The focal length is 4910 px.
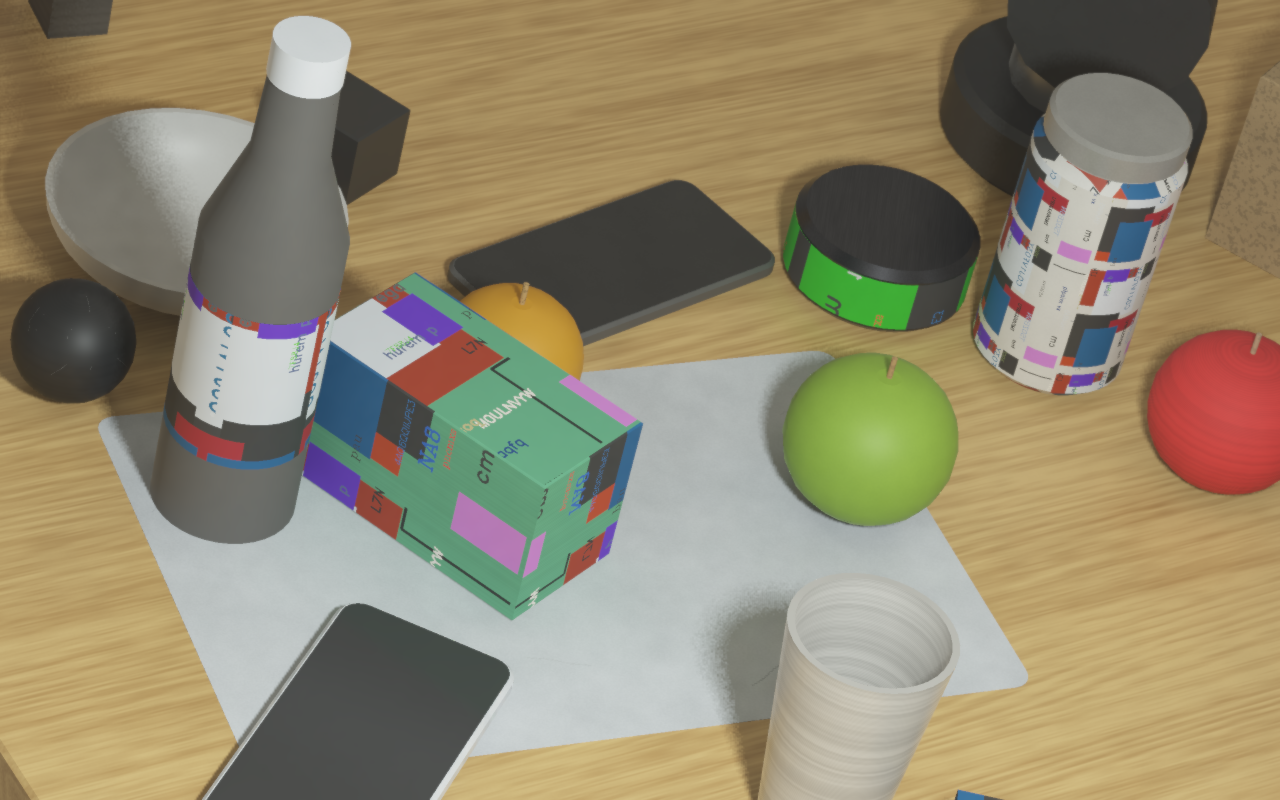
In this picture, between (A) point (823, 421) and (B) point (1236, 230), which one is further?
(B) point (1236, 230)

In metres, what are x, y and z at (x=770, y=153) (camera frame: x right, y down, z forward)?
(0.060, -0.114, 2.276)

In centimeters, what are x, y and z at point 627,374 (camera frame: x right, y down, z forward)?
(-0.5, -1.1, 212.6)

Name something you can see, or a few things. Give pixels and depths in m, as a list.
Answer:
- box (468, 446): 1.960 m
- jar (1083, 234): 2.115 m

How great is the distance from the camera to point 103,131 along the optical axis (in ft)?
7.000

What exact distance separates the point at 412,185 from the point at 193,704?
36.7 cm

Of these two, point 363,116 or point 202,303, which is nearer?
point 202,303

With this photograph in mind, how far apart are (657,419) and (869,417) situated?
11.3 cm

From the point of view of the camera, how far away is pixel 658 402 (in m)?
2.116

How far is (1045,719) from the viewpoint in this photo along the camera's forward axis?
2.007 m

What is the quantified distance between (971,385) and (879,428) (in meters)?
0.146

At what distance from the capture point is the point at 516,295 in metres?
2.058

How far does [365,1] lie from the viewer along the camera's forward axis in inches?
90.74

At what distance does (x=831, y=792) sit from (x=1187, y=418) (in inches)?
12.28

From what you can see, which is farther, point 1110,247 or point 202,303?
point 1110,247

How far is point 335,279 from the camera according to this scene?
1.923 m

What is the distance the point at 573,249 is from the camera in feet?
7.134

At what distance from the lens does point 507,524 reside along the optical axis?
1964 mm
